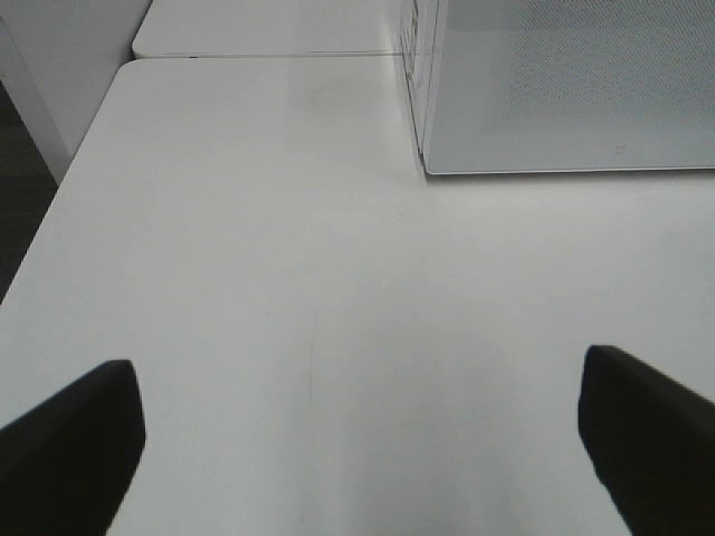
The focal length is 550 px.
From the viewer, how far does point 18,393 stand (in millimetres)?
392

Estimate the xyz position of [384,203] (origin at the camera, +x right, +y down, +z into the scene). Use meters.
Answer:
(0.028, -0.038, 0.520)

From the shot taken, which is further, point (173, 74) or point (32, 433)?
point (173, 74)

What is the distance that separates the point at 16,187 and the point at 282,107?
1.307 m

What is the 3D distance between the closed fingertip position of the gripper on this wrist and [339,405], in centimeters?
27.5

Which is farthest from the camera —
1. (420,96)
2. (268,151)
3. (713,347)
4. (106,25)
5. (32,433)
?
(106,25)

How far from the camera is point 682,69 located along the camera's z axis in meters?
0.448

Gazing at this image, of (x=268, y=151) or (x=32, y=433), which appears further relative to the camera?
(x=268, y=151)

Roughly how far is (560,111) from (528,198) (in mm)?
85

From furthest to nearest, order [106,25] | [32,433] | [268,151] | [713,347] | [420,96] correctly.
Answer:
[106,25]
[268,151]
[420,96]
[713,347]
[32,433]

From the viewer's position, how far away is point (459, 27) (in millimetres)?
416

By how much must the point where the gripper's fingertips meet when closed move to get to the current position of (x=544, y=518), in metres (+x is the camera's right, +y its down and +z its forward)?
(0.113, 0.133, 0.213)

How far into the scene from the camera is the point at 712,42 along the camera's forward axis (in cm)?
43.0

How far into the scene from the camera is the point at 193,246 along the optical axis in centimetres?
48.7

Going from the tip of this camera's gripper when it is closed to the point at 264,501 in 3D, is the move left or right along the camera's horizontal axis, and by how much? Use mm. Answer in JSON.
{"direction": "left", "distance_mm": 56}

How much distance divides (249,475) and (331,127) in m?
0.372

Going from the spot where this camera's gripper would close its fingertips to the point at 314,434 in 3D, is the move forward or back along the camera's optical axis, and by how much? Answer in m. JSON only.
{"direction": "forward", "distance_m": 0.249}

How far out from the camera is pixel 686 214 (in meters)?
0.502

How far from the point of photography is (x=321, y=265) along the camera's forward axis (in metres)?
0.470

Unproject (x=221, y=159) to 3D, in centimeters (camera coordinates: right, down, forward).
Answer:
(-13.7, -8.7, 56.7)

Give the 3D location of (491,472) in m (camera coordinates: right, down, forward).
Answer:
(0.086, 0.145, 0.352)

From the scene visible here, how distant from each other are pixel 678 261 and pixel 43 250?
54.3 cm

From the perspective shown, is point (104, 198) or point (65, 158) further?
point (65, 158)

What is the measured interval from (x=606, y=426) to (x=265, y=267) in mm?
381

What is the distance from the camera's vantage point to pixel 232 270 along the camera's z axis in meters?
0.467

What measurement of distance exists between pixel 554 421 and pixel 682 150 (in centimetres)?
29.6

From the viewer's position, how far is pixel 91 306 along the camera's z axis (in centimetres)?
44.3
